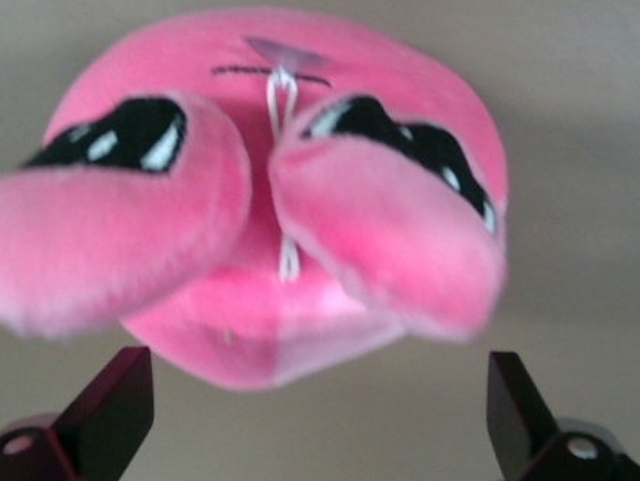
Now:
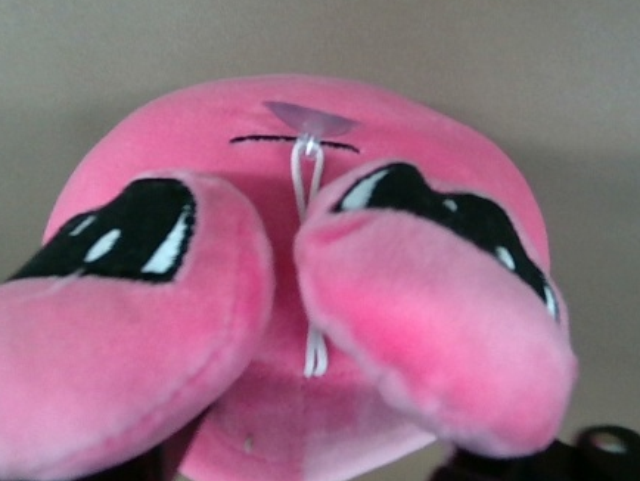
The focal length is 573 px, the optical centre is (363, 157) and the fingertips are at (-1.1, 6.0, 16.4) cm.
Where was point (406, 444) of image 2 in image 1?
[368, 341]
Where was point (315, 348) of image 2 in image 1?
[288, 256]
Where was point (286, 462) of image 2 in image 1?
[262, 353]
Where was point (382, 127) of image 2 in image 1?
[353, 63]
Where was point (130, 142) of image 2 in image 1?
[119, 67]
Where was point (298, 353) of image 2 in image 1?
[273, 260]
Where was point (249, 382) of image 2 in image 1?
[230, 286]
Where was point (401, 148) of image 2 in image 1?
[369, 83]
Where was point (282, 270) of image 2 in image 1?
[257, 186]
